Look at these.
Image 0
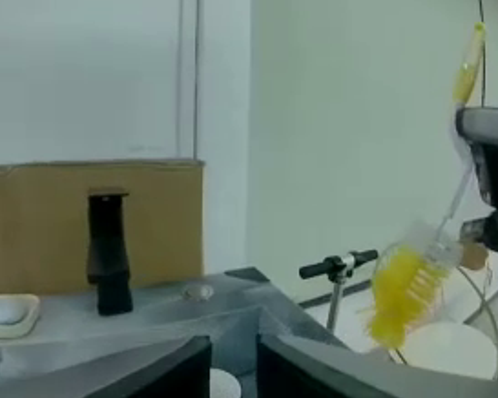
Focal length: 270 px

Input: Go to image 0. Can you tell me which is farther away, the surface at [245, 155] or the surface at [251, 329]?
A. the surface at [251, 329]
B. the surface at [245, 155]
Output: B. the surface at [245, 155]
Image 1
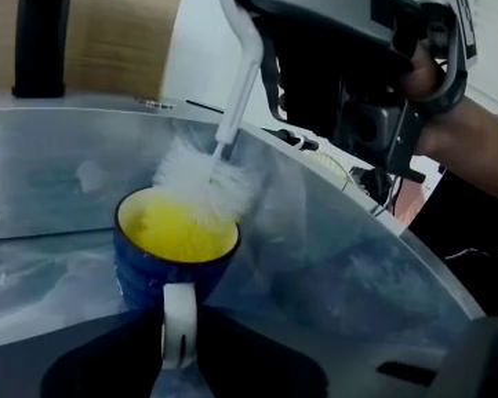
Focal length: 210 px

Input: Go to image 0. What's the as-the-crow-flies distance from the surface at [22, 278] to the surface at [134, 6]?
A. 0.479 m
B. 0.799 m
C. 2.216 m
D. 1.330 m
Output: A. 0.479 m
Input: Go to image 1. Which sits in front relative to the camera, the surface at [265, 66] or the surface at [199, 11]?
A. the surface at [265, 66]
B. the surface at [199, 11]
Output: A. the surface at [265, 66]
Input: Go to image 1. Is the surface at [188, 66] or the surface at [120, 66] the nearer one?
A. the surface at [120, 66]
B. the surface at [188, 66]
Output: A. the surface at [120, 66]
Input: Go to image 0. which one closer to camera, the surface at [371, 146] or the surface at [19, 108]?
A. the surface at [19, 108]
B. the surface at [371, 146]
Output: A. the surface at [19, 108]
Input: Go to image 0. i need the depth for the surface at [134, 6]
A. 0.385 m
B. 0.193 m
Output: A. 0.385 m
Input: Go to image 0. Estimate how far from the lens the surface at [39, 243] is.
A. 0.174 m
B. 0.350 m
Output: B. 0.350 m
